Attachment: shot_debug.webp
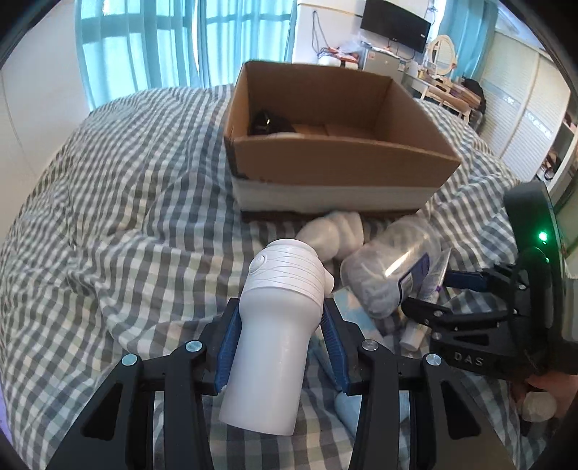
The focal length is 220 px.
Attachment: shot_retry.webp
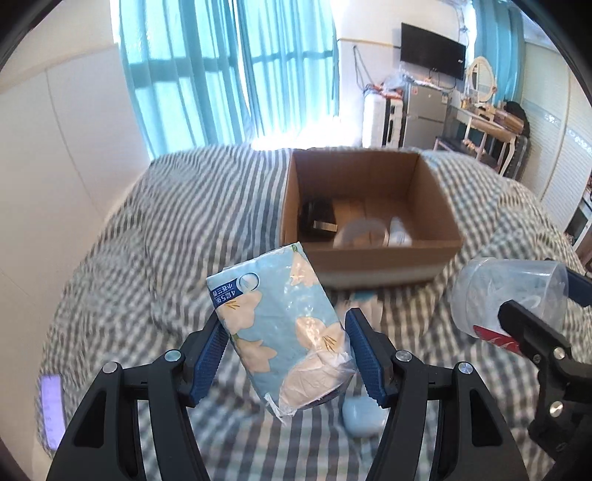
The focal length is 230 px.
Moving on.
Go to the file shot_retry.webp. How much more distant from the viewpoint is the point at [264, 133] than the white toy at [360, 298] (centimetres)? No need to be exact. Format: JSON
{"value_cm": 173}
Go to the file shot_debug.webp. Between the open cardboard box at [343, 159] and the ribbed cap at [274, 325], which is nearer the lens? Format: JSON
{"value": "ribbed cap"}
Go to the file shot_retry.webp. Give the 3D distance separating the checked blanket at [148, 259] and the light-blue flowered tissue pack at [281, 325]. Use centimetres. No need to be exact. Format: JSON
{"value_cm": 36}
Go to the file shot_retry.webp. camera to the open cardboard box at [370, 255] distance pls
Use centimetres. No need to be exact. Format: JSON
{"value_cm": 22}
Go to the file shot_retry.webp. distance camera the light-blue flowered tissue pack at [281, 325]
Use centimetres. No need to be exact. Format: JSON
{"value_cm": 9}
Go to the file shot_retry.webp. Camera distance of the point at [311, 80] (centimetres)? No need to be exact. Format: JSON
{"value_cm": 160}
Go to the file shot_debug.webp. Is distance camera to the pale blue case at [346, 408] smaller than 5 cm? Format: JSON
{"value": false}
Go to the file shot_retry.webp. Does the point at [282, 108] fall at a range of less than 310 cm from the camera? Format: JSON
{"value": true}
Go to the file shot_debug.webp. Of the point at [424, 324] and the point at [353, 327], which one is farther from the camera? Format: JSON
{"value": "point at [424, 324]"}
